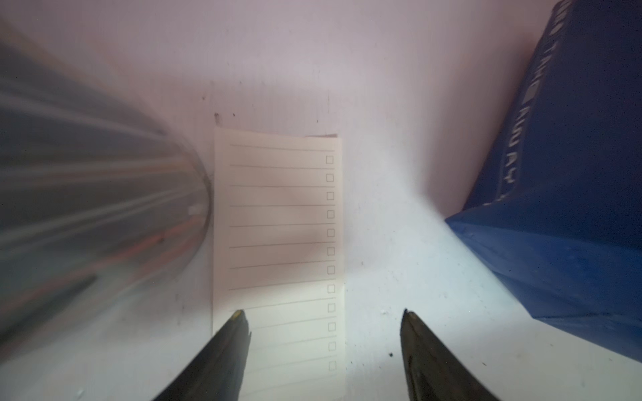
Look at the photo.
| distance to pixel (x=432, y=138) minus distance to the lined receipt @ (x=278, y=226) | 32 millimeters. |
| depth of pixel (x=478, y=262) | 161 millimeters. |
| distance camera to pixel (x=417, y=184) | 150 millimeters. |
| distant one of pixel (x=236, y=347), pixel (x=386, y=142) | Pixel (x=386, y=142). |
